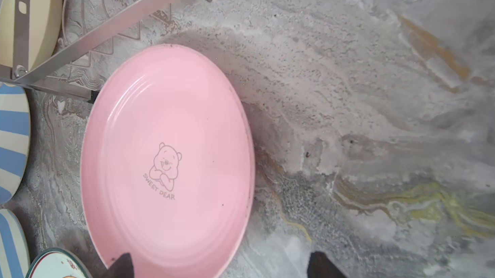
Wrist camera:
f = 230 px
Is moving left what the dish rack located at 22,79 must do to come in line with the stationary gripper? No.
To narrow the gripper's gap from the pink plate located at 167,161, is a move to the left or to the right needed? Left.
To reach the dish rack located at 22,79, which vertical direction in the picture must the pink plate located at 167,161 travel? Up.
